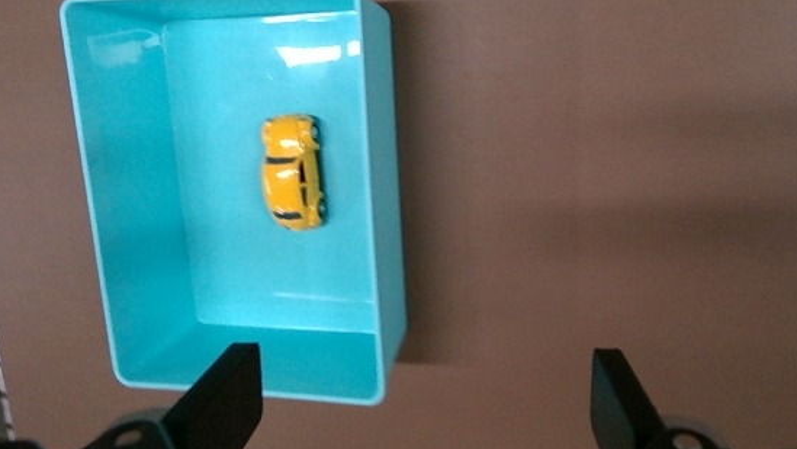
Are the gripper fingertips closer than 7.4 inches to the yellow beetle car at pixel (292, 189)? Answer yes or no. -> no
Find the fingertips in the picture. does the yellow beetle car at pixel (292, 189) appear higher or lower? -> higher
